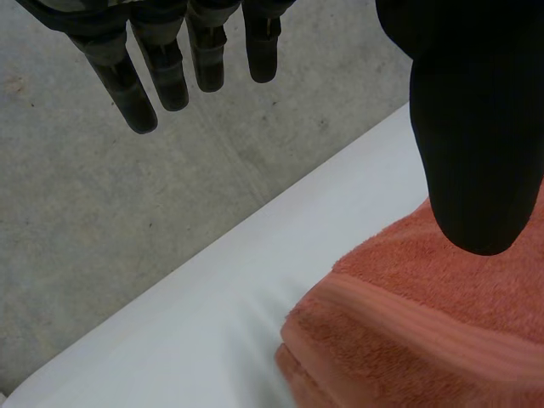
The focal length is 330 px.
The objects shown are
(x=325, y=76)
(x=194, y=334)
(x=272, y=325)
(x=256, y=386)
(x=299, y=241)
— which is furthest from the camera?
(x=325, y=76)

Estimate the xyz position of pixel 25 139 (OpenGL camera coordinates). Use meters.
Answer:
(-0.413, 0.112, -0.553)

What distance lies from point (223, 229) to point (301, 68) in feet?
1.250

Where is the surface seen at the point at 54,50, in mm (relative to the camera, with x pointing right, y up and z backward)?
(-367, 263, -556)

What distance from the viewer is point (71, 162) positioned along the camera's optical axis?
57.9 cm

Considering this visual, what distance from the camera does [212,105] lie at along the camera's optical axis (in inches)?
25.86

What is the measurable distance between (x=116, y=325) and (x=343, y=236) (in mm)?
413

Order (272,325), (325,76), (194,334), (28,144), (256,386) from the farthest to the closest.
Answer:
1. (325,76)
2. (28,144)
3. (194,334)
4. (272,325)
5. (256,386)

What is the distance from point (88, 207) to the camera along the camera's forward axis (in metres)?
0.595

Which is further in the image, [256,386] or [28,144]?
[28,144]

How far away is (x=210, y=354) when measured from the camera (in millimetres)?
321

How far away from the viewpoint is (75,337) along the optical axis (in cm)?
60.4

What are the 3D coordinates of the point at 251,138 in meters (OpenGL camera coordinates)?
(-0.045, 0.142, -0.690)

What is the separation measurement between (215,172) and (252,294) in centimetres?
34.6

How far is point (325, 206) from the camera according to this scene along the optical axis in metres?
0.494

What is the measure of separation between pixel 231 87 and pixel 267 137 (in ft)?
0.402

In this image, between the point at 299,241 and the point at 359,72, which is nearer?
the point at 299,241

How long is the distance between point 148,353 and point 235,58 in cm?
54.8

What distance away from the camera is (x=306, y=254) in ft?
1.294

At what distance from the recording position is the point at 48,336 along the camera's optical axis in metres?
0.589

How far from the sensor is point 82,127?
1.905 feet

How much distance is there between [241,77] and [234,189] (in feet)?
0.746

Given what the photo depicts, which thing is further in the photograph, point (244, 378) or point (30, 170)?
point (30, 170)
